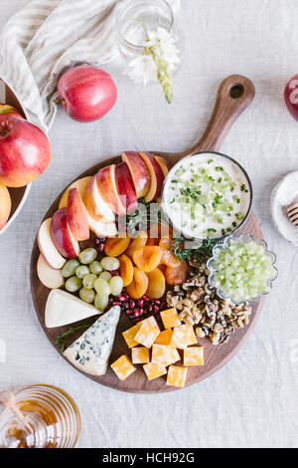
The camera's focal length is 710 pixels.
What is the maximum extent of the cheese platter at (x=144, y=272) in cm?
42.6
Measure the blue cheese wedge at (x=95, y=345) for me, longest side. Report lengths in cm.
9.3
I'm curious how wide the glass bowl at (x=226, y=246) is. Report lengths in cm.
8.6
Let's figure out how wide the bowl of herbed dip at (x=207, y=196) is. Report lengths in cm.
11.3
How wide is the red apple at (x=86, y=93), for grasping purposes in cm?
7.7
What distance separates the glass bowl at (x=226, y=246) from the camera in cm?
86.4
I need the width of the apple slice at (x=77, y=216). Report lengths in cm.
2.3
